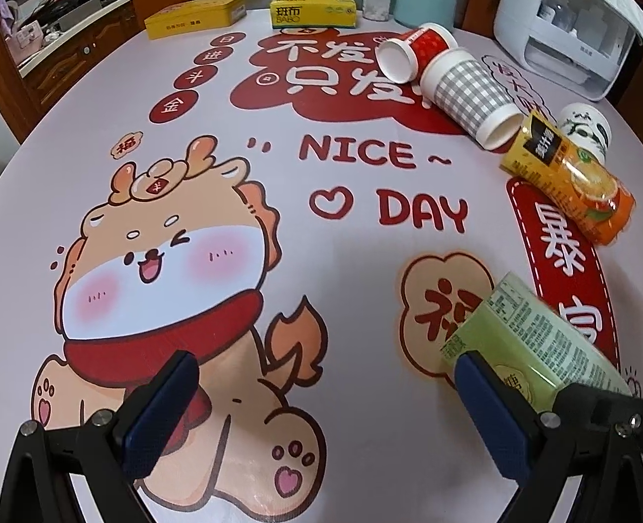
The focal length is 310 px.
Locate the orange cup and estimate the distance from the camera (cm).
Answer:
(569, 179), 17.9 cm

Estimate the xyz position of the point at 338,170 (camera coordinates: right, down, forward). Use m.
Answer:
(0.013, -0.069, 0.224)

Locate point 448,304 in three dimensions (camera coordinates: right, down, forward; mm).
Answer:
(78, 26, 174)

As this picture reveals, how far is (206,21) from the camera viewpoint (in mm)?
394

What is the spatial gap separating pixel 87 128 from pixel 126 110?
2.30 inches

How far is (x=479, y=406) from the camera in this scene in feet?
0.285

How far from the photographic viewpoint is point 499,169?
0.237 m

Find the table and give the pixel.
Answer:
(275, 517)

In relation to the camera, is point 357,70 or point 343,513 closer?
point 343,513

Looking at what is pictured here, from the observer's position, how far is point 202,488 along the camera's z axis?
12.0cm

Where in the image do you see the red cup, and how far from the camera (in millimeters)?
(414,54), 254 millimeters

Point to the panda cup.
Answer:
[584, 129]

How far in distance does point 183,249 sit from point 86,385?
0.378ft

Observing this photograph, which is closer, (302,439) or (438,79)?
(302,439)

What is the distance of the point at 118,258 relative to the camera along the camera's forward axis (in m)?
0.184

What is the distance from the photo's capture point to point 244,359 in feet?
0.514

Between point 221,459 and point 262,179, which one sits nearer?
point 221,459

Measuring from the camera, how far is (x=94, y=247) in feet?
0.617

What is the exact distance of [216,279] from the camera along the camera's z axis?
179 mm

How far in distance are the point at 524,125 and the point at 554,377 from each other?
0.635 ft

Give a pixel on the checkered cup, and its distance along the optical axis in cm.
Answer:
(469, 94), 21.6 cm

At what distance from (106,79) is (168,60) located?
120 mm
